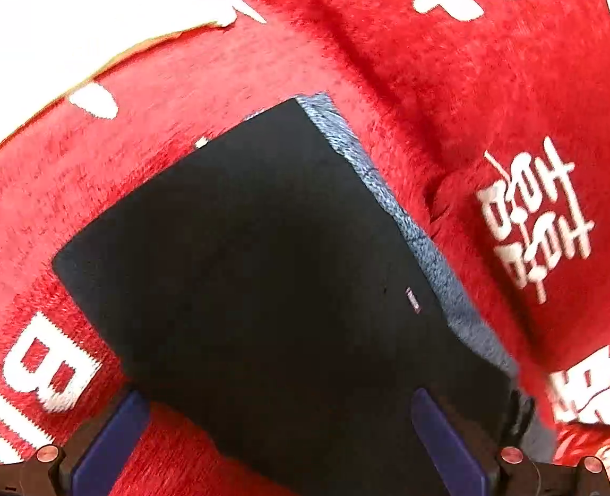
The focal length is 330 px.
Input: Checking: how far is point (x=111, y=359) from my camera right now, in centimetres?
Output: Roughly 11.0 cm.
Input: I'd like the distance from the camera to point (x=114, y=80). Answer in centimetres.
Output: Roughly 14.1 cm.
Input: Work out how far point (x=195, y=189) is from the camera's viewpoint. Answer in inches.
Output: Roughly 5.5 in.
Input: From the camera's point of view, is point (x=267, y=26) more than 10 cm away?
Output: Yes.
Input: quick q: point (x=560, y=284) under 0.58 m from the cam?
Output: Yes.
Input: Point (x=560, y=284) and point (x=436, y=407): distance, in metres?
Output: Roughly 0.358 m.
